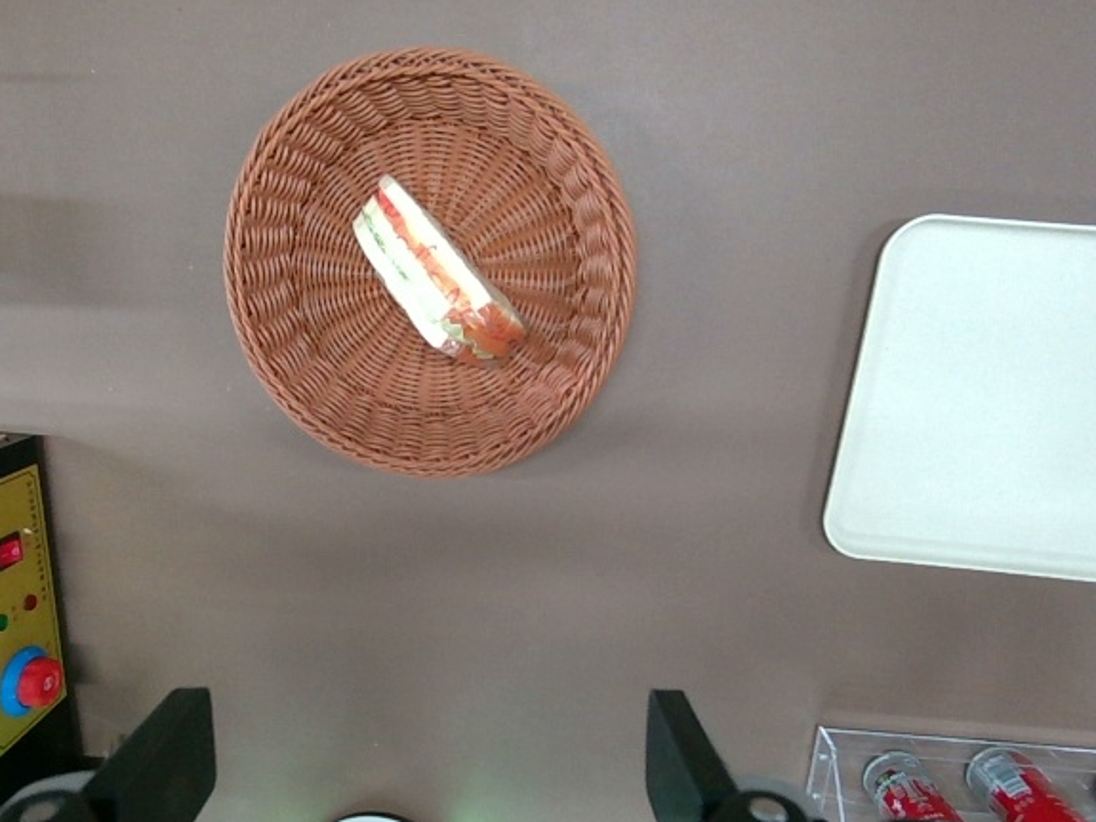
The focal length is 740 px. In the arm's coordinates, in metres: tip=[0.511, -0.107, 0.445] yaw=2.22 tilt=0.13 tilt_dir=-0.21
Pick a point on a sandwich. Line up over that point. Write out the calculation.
Sandwich: at (437, 277)
Spot straight below the gripper: (526, 395)
Gap right in the image ≈ -0.052 m
Gap up in the image ≈ 0.090 m
Image right, in the arm's axes = (cos(yaw), sin(yaw)) = (cos(2.22), sin(2.22)) = (-0.605, 0.797)
Image up, in the arm's axes = (-sin(yaw), cos(yaw)) = (-0.797, -0.605)
Move = gap right × image right + gap up × image up = -0.052 × (-0.605, 0.797) + 0.090 × (-0.797, -0.605) = (-0.040, -0.096) m
New position = tip + move = (0.511, -0.107) + (-0.040, -0.096) = (0.471, -0.203) m
Length of the move = √((-0.040)² + (-0.096)²) = 0.104 m
Lined up before moving (within 0.02 m)? 0.104 ≥ 0.02, so no
